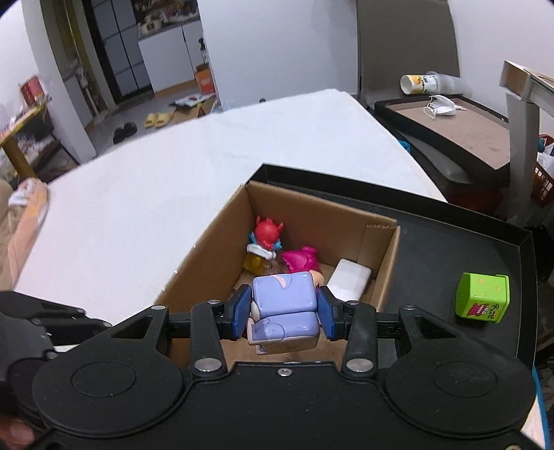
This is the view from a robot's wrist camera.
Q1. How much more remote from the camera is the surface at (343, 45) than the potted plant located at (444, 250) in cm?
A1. no potted plant in this image

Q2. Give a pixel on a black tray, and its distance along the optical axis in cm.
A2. (450, 256), 26.7 centimetres

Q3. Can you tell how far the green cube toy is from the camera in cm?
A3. 18.7

